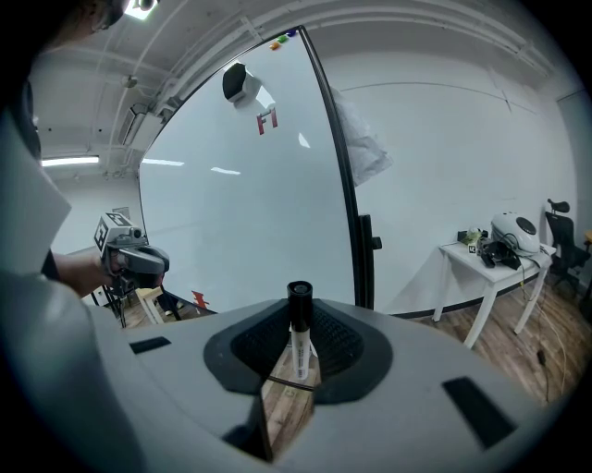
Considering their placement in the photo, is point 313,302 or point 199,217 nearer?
point 313,302

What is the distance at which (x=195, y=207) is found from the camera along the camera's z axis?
0.398 metres

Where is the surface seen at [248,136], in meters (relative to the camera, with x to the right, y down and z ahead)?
(-0.121, -0.234, 0.286)

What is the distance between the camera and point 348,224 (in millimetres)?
260

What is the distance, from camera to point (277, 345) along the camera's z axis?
0.270 ft

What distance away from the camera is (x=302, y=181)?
0.271 meters

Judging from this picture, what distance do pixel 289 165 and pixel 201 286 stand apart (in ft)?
1.869

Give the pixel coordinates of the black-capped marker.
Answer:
[301, 353]

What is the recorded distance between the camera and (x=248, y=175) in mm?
307

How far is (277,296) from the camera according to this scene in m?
0.356

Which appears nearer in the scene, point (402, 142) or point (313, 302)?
point (313, 302)

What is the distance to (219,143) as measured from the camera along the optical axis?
316mm

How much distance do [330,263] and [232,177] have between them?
317 millimetres

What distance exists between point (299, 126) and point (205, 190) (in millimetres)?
320

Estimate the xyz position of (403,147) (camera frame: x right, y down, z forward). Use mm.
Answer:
(405, -332, 410)

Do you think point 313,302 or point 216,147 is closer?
point 313,302

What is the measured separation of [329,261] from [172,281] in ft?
2.870

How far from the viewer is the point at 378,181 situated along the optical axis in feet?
1.533
